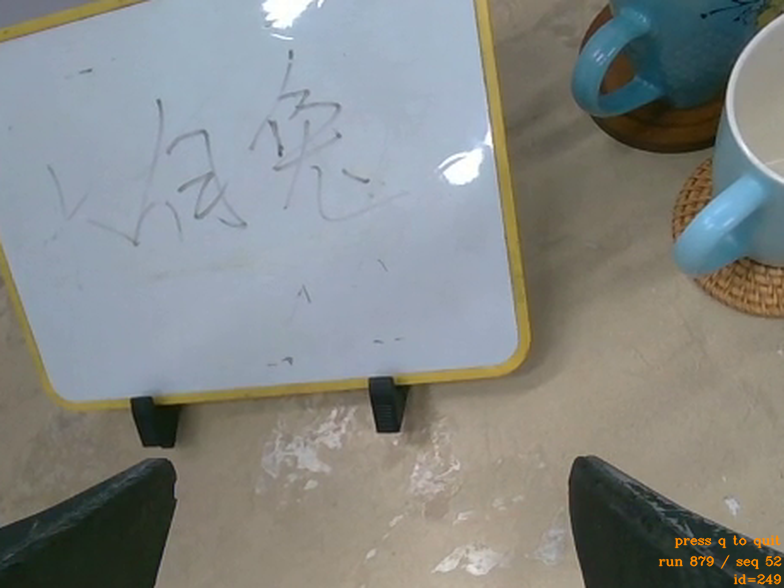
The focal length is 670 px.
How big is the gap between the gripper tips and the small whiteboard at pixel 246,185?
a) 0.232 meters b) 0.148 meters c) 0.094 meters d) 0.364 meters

a

